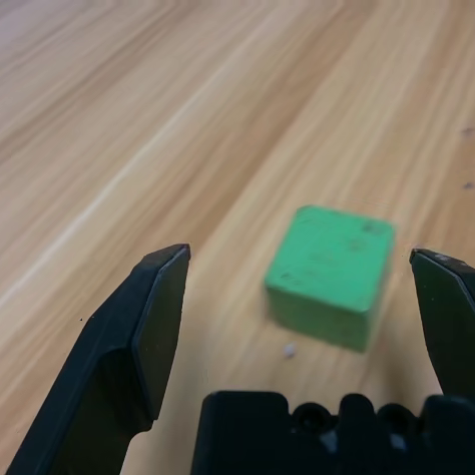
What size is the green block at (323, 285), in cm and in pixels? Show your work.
Physical span ≈ 5.1 cm
Edge pixels: (312, 335), (340, 211)
Apparent span = sqrt((340 - 312)^2 + (335 - 211)^2) = 127 px
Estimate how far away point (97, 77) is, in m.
0.350
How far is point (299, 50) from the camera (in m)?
0.313
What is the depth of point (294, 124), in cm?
25.7
